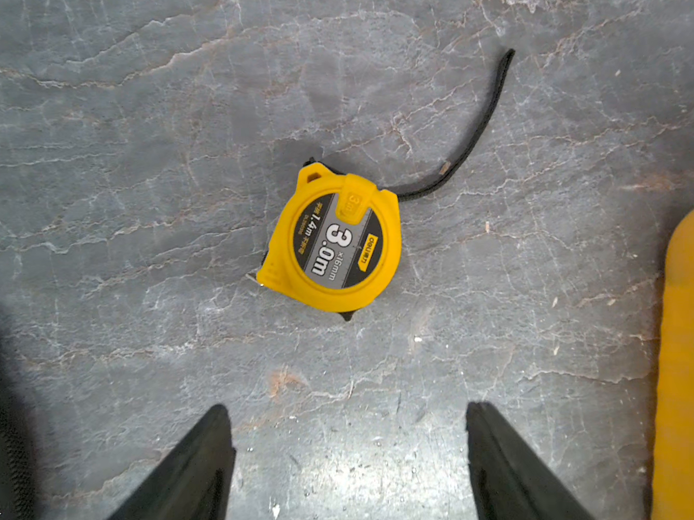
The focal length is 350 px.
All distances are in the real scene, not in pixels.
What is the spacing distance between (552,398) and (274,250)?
6.50 inches

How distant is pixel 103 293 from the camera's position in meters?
0.179

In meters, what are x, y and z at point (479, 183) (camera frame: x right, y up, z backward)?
(0.075, 0.041, -0.193)

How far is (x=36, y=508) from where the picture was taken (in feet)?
0.579

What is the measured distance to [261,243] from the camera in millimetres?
185

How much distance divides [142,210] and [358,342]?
13.1cm

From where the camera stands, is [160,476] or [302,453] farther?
[302,453]

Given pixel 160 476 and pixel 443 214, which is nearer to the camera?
pixel 160 476

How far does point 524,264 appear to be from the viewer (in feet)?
0.636

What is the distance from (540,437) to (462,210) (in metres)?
0.121

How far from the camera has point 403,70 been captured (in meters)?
0.191

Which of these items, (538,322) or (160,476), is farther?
(538,322)

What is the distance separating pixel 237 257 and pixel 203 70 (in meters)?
0.098

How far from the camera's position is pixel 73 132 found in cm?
17.9

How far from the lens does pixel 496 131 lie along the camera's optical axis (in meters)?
0.194

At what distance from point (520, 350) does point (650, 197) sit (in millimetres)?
114

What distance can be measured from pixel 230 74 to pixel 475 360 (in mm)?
197

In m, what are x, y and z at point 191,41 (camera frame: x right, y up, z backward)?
(-0.086, 0.114, -0.183)

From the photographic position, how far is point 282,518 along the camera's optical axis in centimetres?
18.4

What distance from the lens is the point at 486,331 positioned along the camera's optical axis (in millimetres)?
192

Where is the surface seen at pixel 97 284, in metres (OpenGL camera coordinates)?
(-0.128, -0.011, -0.179)
